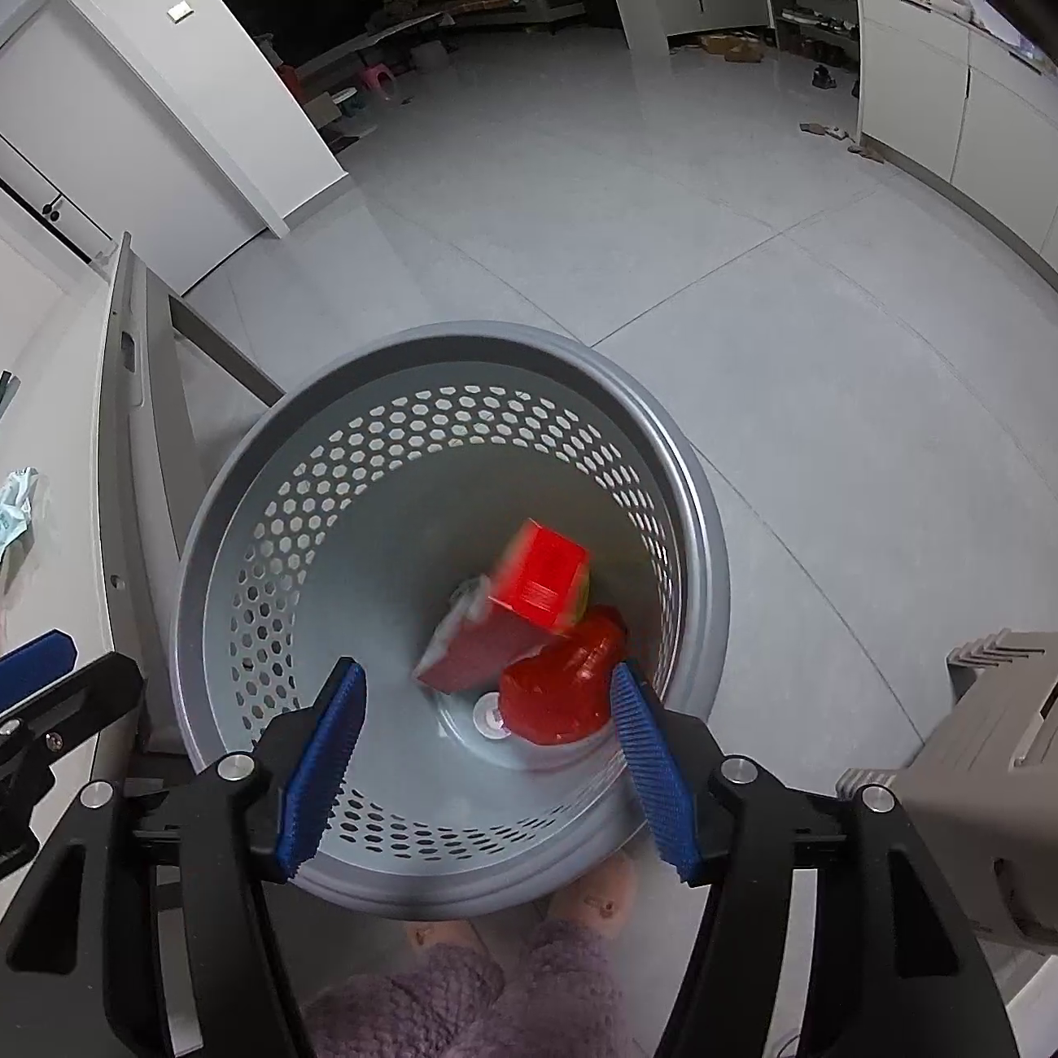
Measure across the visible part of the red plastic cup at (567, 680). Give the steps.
Real span ≈ 6.5 cm
Endpoints: (543, 645), (602, 728)
Apparent span = √((602 − 543)² + (728 − 645)²) = 102 px
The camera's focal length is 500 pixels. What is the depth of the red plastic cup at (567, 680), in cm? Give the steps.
Depth = focal length × real span / apparent span = 500 × 6.5 / 102 = 31.9 cm
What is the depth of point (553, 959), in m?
0.50
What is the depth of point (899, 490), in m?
0.74
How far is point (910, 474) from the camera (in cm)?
73.6
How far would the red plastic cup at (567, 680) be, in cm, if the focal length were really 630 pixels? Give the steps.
Depth = focal length × real span / apparent span = 630 × 6.5 / 102 = 40.1 cm
